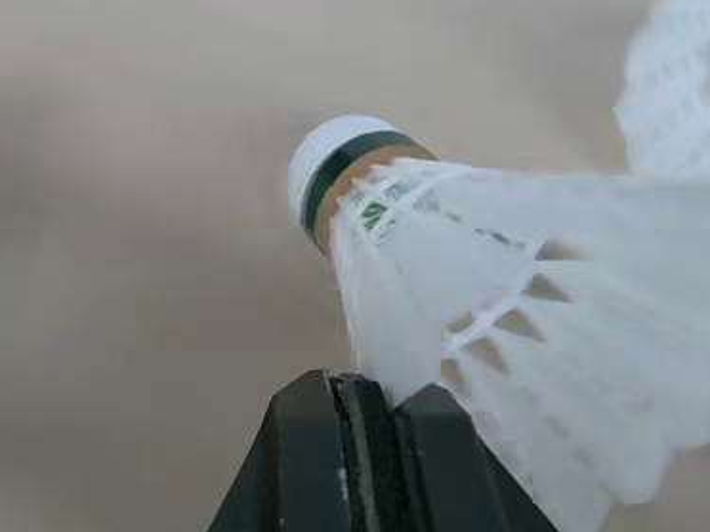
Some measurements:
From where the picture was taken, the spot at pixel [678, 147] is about 169 mm away.
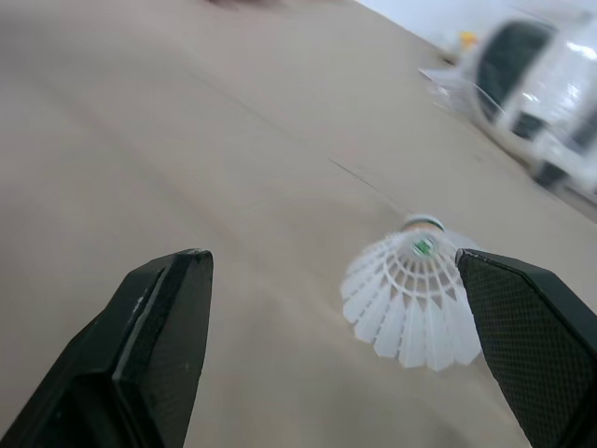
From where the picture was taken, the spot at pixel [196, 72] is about 275 mm away.
